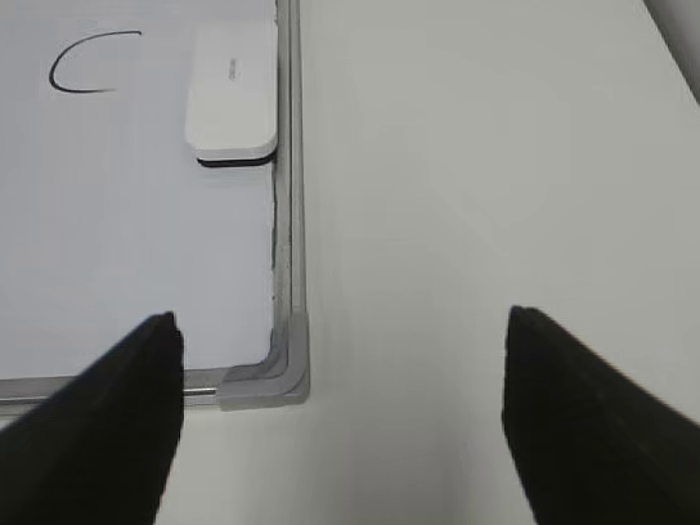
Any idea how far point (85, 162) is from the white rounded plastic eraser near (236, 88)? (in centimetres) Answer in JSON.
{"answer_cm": 11.3}

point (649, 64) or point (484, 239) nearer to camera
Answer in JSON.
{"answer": "point (484, 239)"}

